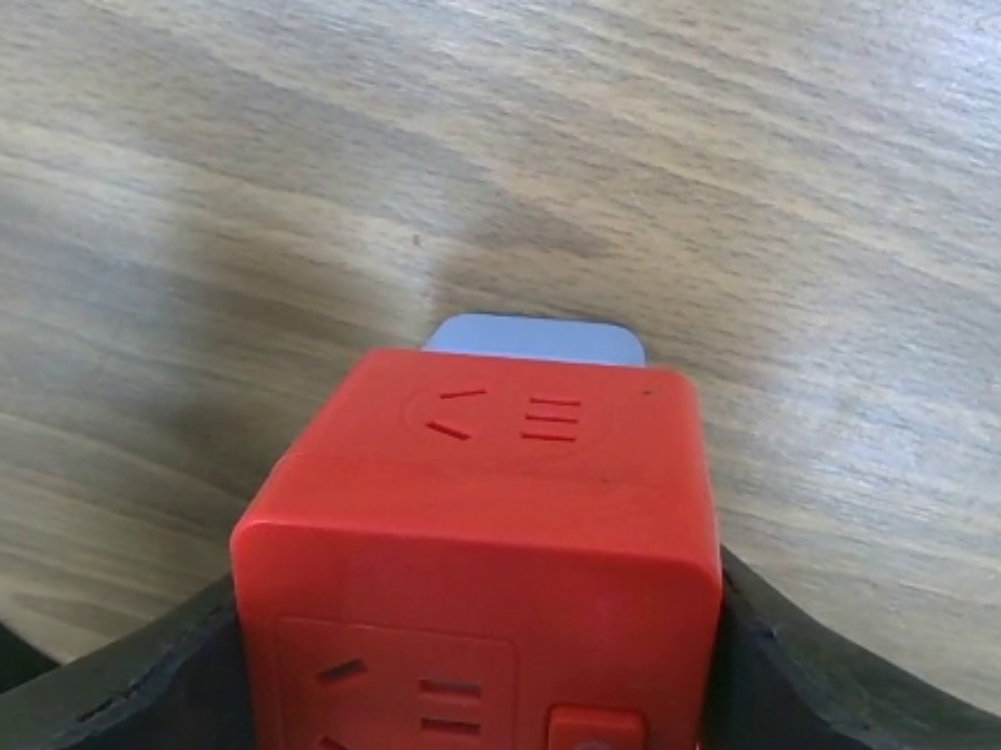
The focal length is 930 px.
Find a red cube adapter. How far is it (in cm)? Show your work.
Position in the image: (477, 558)
Opposite edges: (240, 605), (712, 639)
Size in pixels = √((712 − 240)² + (639 − 605)²) = 473 px
Actual size ≈ 5.8 cm
Depth = focal length × actual size / size in pixels = 930 × 5.8 / 473 = 11.4 cm
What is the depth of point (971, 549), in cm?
19.1
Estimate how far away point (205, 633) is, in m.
0.10
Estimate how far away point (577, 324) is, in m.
0.18
